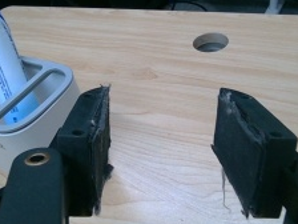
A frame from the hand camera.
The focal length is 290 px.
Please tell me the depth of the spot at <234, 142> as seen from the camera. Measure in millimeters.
89
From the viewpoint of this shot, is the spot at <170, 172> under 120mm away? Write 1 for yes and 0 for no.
0
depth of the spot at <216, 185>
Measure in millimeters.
261
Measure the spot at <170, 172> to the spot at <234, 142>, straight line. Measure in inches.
7.7
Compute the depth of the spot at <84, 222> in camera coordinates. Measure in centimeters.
26.1
